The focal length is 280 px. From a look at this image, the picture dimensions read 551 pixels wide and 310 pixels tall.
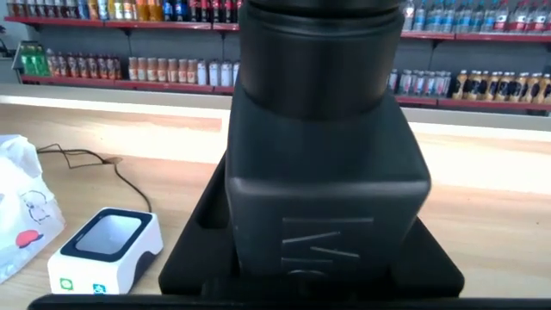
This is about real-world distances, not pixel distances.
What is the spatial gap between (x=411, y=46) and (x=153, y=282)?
1.90 metres

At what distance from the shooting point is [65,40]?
2.07m

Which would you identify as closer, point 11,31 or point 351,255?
point 351,255

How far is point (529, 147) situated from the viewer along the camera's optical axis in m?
0.52

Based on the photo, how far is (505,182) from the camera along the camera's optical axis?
55.5 cm

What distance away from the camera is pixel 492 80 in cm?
153.5

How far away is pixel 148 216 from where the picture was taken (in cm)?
40.5

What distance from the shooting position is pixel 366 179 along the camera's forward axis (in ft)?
0.18

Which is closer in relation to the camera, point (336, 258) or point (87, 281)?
point (336, 258)

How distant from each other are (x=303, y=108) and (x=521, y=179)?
2.245 ft

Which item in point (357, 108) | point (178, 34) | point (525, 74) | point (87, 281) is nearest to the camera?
point (357, 108)

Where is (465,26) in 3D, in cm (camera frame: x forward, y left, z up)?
(154.8, -105.9, 71.7)

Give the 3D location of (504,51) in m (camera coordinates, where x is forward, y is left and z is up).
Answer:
(1.695, -1.401, 0.632)

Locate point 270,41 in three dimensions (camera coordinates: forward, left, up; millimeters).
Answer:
(56, 1, 22)

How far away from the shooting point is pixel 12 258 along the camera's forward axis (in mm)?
388

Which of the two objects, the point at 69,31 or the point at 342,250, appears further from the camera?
the point at 69,31

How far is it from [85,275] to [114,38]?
7.204ft

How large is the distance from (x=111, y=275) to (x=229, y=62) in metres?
1.82

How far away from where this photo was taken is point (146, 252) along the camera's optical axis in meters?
0.39

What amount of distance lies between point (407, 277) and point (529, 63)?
91.14 inches

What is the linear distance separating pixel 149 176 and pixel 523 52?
7.172ft

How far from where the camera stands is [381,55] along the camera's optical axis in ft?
0.19

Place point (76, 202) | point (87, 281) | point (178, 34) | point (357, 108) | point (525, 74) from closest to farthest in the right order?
point (357, 108) → point (87, 281) → point (76, 202) → point (525, 74) → point (178, 34)
